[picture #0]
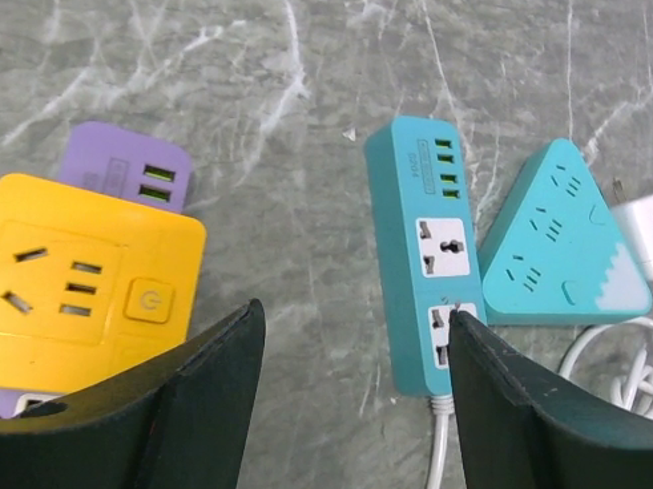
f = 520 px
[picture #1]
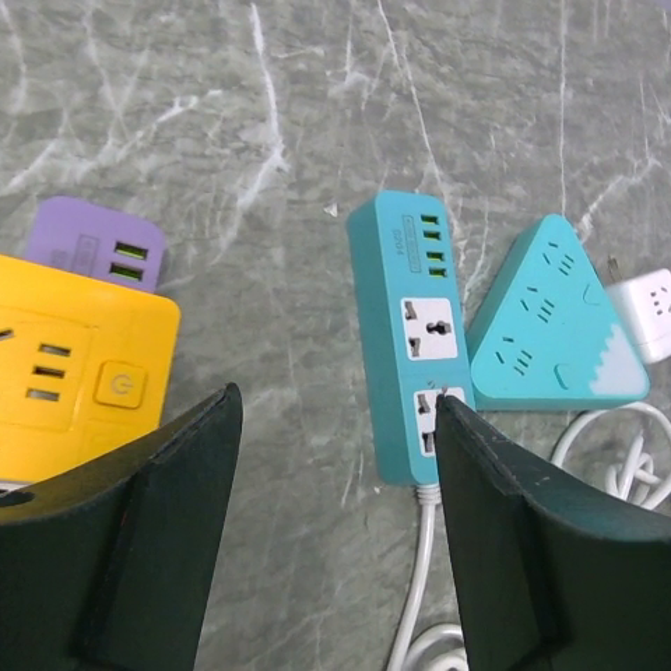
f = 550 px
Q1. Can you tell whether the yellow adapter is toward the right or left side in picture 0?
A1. left

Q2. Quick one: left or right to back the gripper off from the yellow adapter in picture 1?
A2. right

